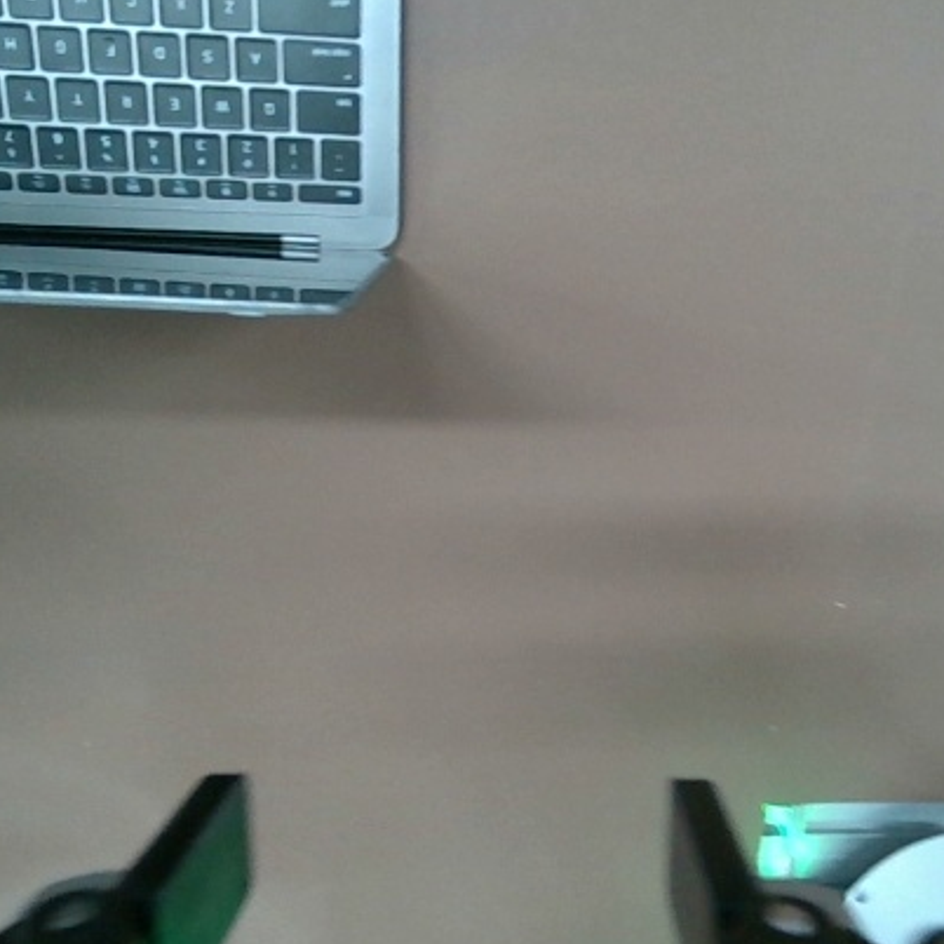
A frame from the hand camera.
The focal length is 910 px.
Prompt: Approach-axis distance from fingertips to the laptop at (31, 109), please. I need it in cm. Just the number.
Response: 22.4

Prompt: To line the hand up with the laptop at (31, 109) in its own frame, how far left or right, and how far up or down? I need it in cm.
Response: 18.6 to the left; 18.6 up

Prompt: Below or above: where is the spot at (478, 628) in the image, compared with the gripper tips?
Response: above

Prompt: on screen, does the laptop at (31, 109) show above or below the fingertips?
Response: above

